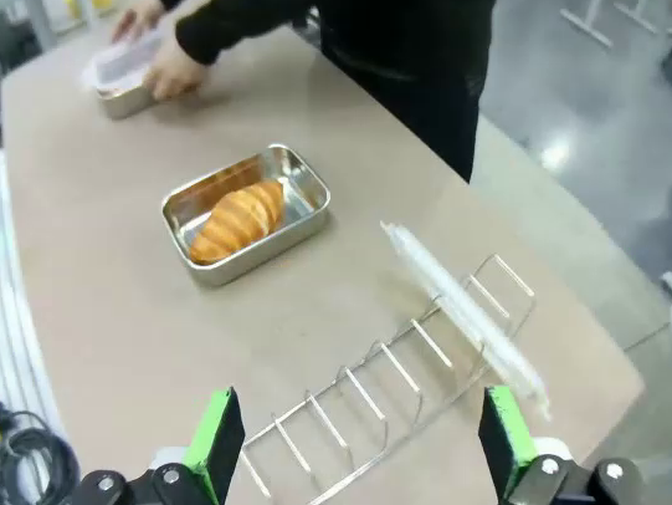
Prompt: Distance of the surface at x=119, y=454 from the lens?
Response: Around 0.399 m.

Prompt: what depth is the surface at x=160, y=246 at
Response: Around 0.541 m.

Prompt: From where the camera is, is the surface at x=116, y=102 the more distant one compared to the surface at x=620, y=60? Write 1 for yes and 0 for no.
Response: 0

Prompt: How far away does the surface at x=539, y=4 sit from the point where this was shot?
Response: Around 2.802 m.

Prompt: How far does the surface at x=539, y=4 sit from the surface at x=160, y=246?
Response: Around 3.423 m.

